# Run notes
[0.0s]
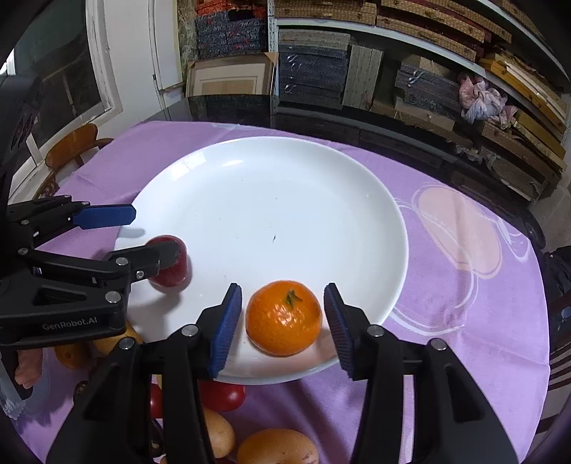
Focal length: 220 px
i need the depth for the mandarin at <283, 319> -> approximately 11.2 cm
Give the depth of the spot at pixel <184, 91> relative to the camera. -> approximately 122.9 cm
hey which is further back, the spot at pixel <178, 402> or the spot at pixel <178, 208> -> the spot at pixel <178, 208>
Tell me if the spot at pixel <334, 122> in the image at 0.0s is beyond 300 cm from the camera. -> no
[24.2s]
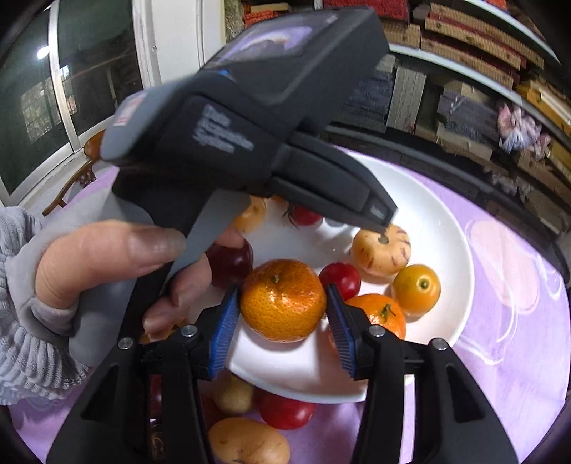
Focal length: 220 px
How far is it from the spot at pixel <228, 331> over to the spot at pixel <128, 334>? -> approximately 4.7 cm
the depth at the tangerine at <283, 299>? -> approximately 10.1 cm
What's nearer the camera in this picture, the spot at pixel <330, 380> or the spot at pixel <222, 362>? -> the spot at pixel <222, 362>
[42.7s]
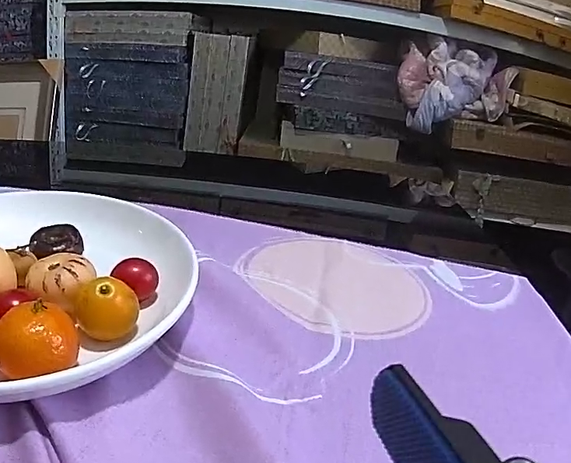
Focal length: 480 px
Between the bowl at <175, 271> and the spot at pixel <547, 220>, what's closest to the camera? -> the bowl at <175, 271>
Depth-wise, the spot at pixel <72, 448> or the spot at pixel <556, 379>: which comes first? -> the spot at pixel <72, 448>
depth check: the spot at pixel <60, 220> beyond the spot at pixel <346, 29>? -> no
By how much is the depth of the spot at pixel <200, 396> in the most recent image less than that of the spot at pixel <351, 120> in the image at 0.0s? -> 84.0 cm
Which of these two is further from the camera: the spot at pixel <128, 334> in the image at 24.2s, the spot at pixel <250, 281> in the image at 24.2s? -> the spot at pixel <250, 281> in the image at 24.2s
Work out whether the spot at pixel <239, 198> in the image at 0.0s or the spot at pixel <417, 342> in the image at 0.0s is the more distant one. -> the spot at pixel <239, 198> in the image at 0.0s
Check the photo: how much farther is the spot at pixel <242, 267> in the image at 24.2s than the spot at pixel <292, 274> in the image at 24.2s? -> approximately 3.1 cm
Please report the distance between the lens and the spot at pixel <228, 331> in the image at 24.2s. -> approximately 8.8 cm
